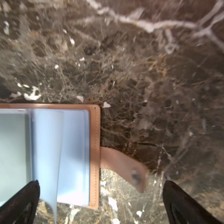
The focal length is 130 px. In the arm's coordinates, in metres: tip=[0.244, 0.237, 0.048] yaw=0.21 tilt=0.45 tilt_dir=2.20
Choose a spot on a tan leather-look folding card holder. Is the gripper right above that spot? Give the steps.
Tan leather-look folding card holder: at (95, 135)
Going straight down, the gripper lands at: (107, 165)
Gap right in the image: about -0.012 m
Gap up in the image: about 0.028 m
Image right, in the arm's axes = (cos(yaw), sin(yaw)) = (cos(0.21), sin(0.21)) = (0.978, 0.208)
Image up, in the arm's axes = (-sin(yaw), cos(yaw)) = (-0.208, 0.978)
Move = gap right * image right + gap up * image up = -0.012 * (0.978, 0.208) + 0.028 * (-0.208, 0.978) = (-0.018, 0.025) m
Target = tip + move = (0.244, 0.237) + (-0.018, 0.025) = (0.226, 0.262) m
Distance to move = sqrt((-0.018)^2 + 0.025^2) = 0.031 m
Lined up (within 0.02 m)? 0.031 >= 0.02, so no
